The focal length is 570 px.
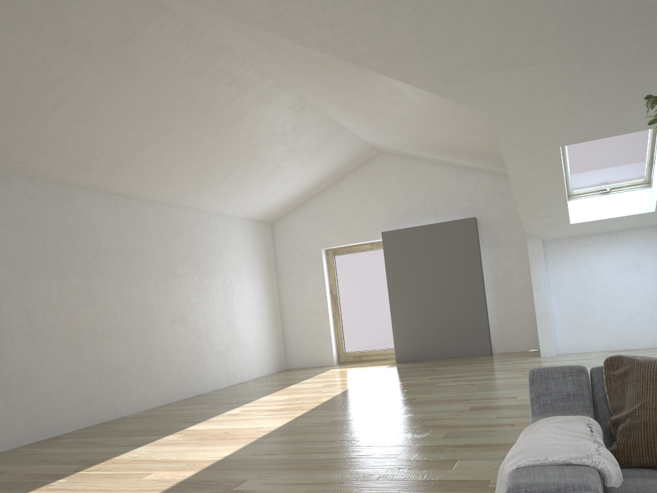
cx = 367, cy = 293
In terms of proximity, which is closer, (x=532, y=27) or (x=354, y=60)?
(x=532, y=27)

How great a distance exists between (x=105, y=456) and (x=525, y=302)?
21.8ft

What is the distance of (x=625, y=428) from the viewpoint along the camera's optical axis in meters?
1.72

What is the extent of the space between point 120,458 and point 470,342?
5.94 meters

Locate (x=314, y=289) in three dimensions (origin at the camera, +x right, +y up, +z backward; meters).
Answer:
(-1.00, 0.07, -10.54)

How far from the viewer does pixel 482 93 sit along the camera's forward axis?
545cm

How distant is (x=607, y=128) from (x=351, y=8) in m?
2.98

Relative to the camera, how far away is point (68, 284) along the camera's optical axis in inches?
251

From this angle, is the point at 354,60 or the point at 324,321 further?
the point at 324,321

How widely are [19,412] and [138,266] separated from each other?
2.38m

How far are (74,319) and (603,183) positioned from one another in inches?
265

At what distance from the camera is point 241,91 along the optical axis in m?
6.42

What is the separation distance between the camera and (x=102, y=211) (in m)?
6.95

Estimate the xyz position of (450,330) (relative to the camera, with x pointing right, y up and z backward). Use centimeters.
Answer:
(136, -60, -934)

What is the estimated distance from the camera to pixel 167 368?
772 centimetres

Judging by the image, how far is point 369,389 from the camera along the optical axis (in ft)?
22.5

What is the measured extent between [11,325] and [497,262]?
22.4ft

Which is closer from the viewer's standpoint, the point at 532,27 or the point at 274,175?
the point at 532,27

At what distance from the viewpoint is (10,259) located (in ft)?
18.9

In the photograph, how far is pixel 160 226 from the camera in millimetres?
7910

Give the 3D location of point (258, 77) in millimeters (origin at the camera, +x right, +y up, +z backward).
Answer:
(-1220, 2399, -6335)

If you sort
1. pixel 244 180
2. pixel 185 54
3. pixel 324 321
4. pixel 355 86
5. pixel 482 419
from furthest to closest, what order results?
pixel 324 321 → pixel 244 180 → pixel 355 86 → pixel 185 54 → pixel 482 419

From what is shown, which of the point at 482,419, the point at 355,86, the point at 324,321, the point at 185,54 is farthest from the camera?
the point at 324,321
